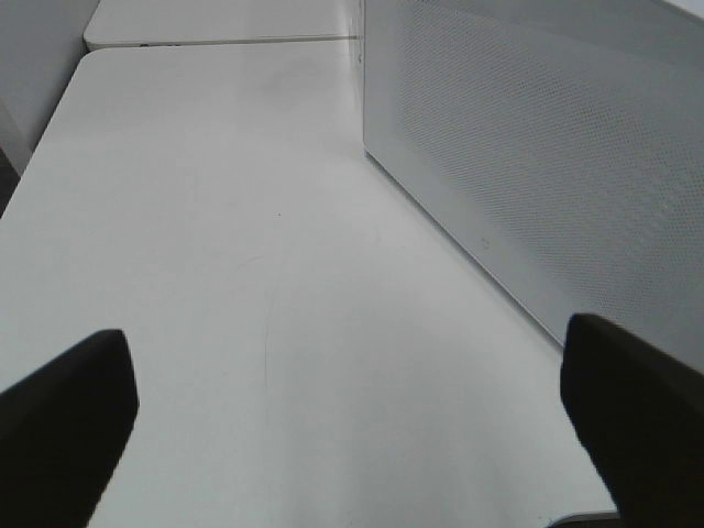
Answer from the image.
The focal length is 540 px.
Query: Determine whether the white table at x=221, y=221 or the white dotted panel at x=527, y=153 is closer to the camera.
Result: the white dotted panel
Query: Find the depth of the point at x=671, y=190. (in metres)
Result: 0.272 metres
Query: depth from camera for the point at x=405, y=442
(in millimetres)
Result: 359 millimetres
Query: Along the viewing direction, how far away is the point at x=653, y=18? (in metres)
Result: 0.246 metres
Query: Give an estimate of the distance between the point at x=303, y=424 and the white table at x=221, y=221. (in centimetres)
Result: 21.1 centimetres
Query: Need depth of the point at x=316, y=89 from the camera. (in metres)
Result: 0.643 metres
